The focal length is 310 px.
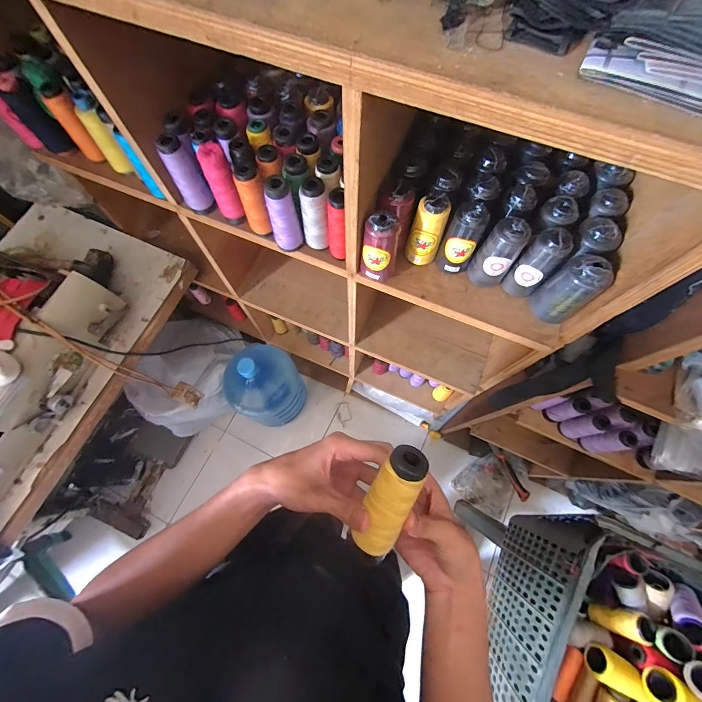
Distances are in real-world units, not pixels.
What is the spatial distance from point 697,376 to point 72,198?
1.204 meters

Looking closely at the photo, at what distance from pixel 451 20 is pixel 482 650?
528 mm

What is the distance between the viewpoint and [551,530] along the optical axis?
691mm

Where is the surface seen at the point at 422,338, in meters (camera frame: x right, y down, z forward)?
(0.184, -0.031, 0.813)

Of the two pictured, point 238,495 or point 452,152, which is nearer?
point 238,495

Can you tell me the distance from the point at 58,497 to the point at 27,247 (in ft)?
2.905

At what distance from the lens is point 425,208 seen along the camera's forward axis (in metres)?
0.416

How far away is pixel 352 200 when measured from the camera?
365 millimetres

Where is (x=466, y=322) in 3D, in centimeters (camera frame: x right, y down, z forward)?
(17.8, -4.5, 48.7)

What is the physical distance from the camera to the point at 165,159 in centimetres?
44.3

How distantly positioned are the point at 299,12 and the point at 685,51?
0.892 ft

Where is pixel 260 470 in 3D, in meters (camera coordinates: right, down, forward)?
(-0.087, 0.115, 0.304)

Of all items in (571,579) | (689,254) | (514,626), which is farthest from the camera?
(514,626)

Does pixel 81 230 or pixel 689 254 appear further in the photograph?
pixel 81 230

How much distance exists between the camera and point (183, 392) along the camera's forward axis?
3.205 feet

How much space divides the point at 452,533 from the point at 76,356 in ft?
2.582

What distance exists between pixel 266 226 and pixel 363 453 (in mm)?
382

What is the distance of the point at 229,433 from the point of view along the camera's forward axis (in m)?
1.362

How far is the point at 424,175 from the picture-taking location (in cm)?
44.0

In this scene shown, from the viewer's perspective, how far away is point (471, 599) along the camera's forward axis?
293 mm

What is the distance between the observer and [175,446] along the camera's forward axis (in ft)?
4.243

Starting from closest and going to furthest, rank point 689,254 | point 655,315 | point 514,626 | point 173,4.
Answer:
point 173,4 → point 689,254 → point 655,315 → point 514,626

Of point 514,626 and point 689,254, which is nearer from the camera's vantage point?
point 689,254
